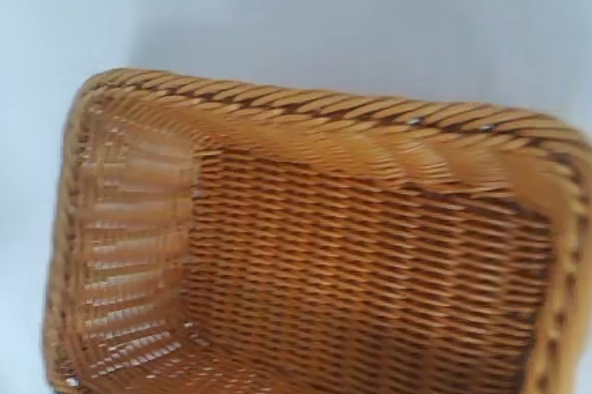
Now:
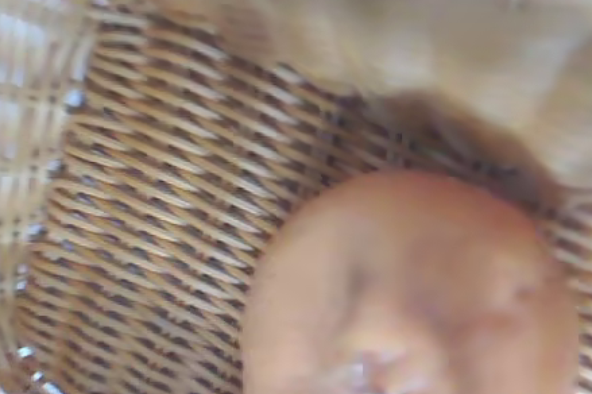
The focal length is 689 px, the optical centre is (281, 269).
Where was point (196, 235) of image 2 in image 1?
[253, 248]
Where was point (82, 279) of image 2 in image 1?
[208, 281]
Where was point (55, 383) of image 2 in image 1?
[203, 337]
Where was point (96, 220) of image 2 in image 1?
[209, 248]
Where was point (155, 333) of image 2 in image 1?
[243, 302]
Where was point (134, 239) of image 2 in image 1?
[227, 256]
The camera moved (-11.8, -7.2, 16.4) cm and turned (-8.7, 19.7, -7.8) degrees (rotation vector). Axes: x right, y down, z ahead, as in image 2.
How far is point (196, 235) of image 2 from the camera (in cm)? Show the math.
Match in image 1: (253, 248)
Lens distortion: small
Corrected for the turn = (253, 248) rotated by (8.7, -19.7, 7.8) degrees = (11, 114)
Shift in x = 11 − 196 = -185 px
Pixels from centre = 11 − 281 = -270 px
Depth = (focal length × move right − pixels from centre × move ahead) ÷ shift = (689 × (-11.8) − (-270) × 16.4) ÷ (-185) = (-8130.2 − (-4428)) ÷ (-185) = -3702.2 ÷ (-185) = 20.0 cm
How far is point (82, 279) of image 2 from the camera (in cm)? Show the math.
Match in image 1: (208, 281)
Lens distortion: small
Corrected for the turn = (208, 281) rotated by (8.7, -19.7, 7.8) degrees = (-47, 142)
Shift in y = 142 − 279 = -137 px
Pixels from centre = 142 − 269 = -127 px
Depth = (focal length × move down − pixels from centre × move ahead) ÷ shift = (689 × (-7.2) − (-127) × 16.4) ÷ (-137) = (-4960.8 − (-2082.8)) ÷ (-137) = -2878 ÷ (-137) = 21.0 cm
